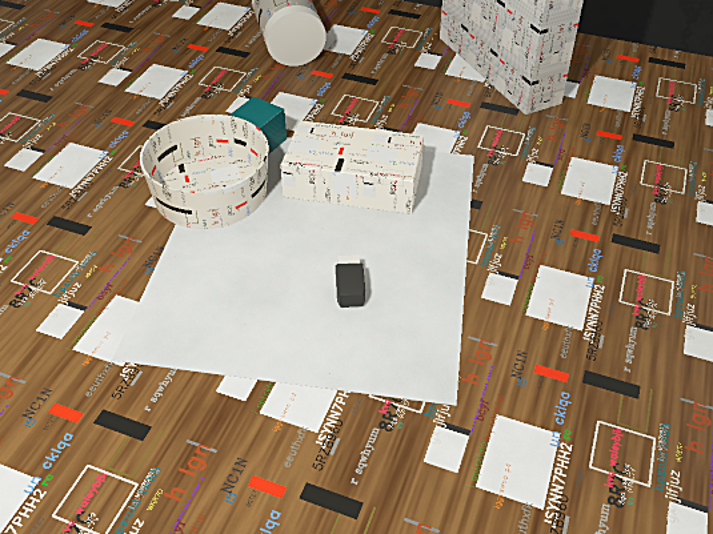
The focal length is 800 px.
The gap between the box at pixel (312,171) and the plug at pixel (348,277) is 7.2 centimeters.
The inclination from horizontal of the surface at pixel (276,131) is 90°.
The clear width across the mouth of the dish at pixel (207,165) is 10.7 centimeters.
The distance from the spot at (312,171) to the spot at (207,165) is 11.7 centimeters.
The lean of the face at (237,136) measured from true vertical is 6°.
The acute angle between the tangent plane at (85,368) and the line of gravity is 90°.
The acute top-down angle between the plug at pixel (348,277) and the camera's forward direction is 4°.
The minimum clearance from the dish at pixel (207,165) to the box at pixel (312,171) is 1.2 centimeters.
